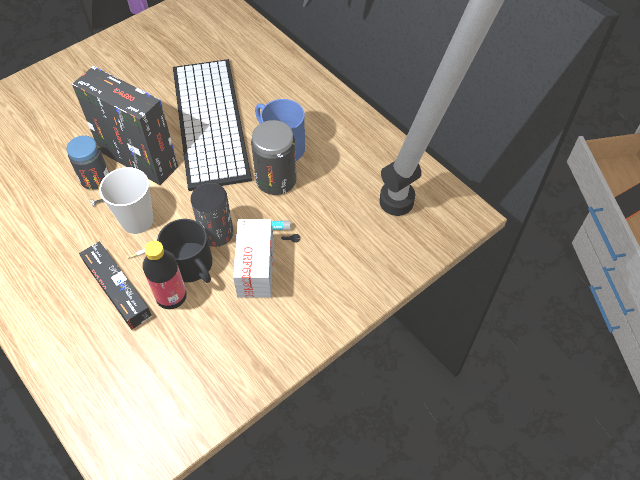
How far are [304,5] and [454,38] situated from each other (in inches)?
16.70

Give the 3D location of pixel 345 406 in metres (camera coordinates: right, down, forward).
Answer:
(0.077, 0.502, 2.065)

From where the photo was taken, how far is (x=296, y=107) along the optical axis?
55.01 inches

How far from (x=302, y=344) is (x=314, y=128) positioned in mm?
510

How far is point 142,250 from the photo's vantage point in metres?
1.30

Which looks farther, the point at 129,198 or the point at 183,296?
the point at 129,198

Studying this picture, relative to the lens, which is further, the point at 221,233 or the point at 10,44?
the point at 10,44

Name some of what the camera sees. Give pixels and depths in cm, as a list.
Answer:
- jar (87, 161): 132.1 cm
- box (115, 285): 122.9 cm

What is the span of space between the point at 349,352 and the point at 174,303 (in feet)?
3.36

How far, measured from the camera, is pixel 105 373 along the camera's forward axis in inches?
46.31

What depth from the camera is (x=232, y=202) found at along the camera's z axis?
1376 millimetres

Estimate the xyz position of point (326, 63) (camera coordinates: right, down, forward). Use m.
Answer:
(0.016, -0.435, 1.688)

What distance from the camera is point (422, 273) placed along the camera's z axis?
1.29 metres

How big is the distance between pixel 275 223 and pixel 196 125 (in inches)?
12.28

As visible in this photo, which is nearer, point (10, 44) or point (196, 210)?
point (196, 210)

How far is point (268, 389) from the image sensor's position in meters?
1.16

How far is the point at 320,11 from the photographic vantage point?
158.0 centimetres

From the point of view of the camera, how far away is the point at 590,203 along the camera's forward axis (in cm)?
186.7
